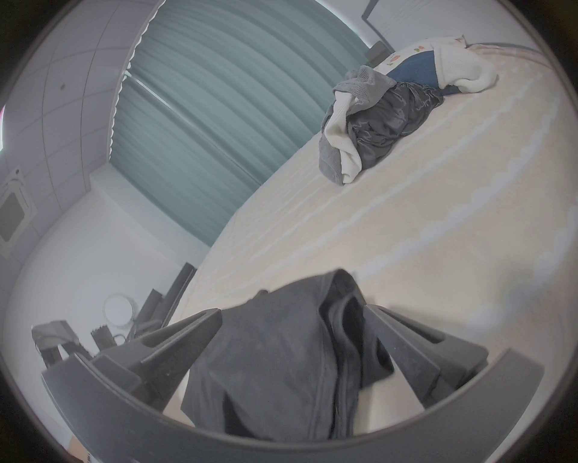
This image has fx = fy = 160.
Pixel (222, 300) is at a depth of 355 mm.
The range from the camera to pixel (248, 144) is 1447 mm.
The depth of pixel (373, 253) is 137 mm.
The distance between the lens and pixel (371, 126) is 193 mm.
The distance of pixel (373, 253) from pixel (371, 126) is about 195 mm.
The range from the camera to pixel (259, 174) is 1660 mm.
